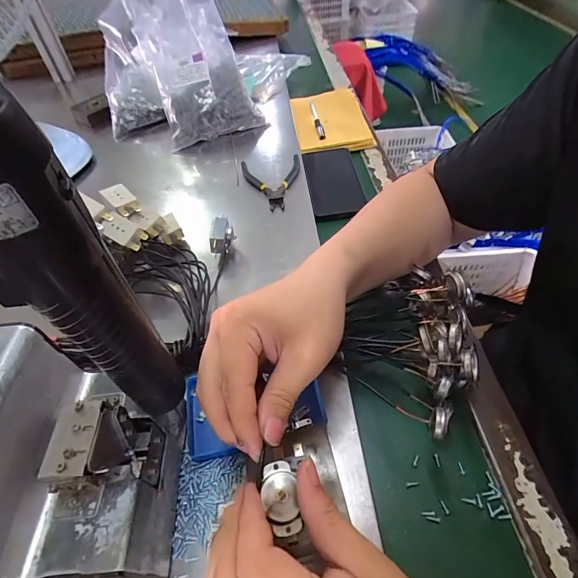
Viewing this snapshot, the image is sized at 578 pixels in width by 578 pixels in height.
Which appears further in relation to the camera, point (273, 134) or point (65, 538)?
point (273, 134)

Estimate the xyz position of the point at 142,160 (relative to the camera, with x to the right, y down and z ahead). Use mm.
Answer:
(-268, -234, 669)

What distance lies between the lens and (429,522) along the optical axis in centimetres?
27.5

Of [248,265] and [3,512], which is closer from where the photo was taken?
[3,512]

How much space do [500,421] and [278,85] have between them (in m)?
0.759

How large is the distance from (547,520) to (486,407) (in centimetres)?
8.6

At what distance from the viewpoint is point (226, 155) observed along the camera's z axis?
2.218ft

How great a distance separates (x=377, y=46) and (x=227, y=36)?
192.2cm

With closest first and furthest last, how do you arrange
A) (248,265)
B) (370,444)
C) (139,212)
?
(370,444), (139,212), (248,265)

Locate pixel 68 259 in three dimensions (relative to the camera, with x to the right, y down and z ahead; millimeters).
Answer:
(-83, -11, 138)

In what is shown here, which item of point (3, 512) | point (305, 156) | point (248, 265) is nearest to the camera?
point (3, 512)

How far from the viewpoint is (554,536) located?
26.3 cm

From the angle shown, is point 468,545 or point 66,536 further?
point 468,545

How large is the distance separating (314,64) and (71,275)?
88.2 cm

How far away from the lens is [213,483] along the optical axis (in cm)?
28.5

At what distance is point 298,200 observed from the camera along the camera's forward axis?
0.519m

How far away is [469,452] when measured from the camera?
306mm

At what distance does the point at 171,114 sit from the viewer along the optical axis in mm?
628

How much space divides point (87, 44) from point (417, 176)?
932 millimetres

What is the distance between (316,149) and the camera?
0.627 metres

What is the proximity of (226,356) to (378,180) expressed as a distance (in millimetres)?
446

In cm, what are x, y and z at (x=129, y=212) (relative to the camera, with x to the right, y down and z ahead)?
(-18.6, -9.0, 42.7)

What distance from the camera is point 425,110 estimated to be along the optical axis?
7.701ft
